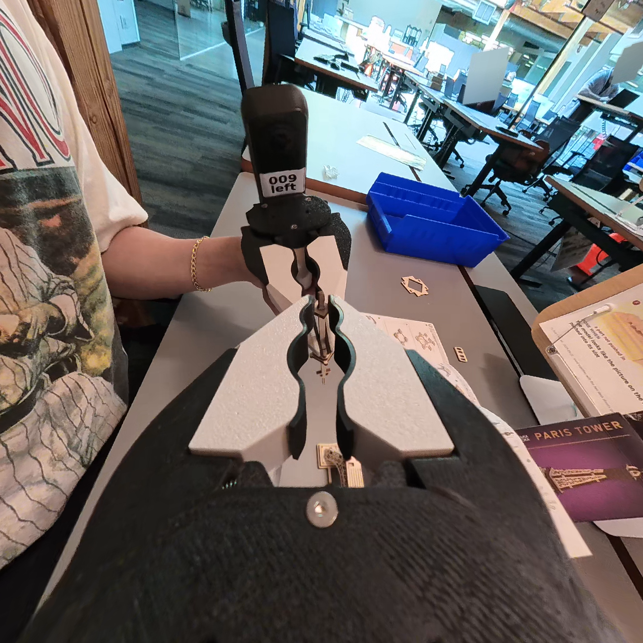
- viewer distance to the clipboard at (x=591, y=348): 35.5 centimeters
- Euclidean the paper instruction sheet at (x=417, y=339)–the clipboard at (x=591, y=348): 22.1 centimeters
- depth reading for the point at (x=100, y=465): 28.3 centimeters
- spatial distance the point at (x=332, y=128) to the point at (x=54, y=236): 119.0 centimeters
- the paper instruction sheet at (x=417, y=339) camera range: 47.3 centimeters
